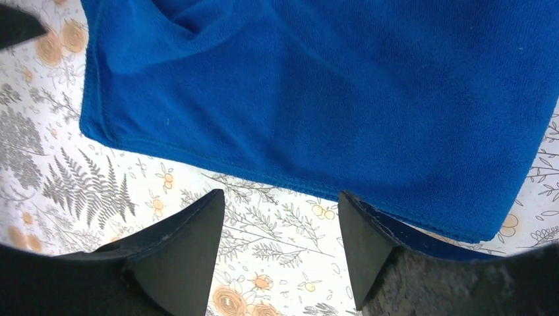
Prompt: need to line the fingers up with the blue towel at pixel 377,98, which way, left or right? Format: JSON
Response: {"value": "right"}

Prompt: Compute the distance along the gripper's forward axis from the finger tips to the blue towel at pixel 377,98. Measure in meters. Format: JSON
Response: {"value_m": 0.067}

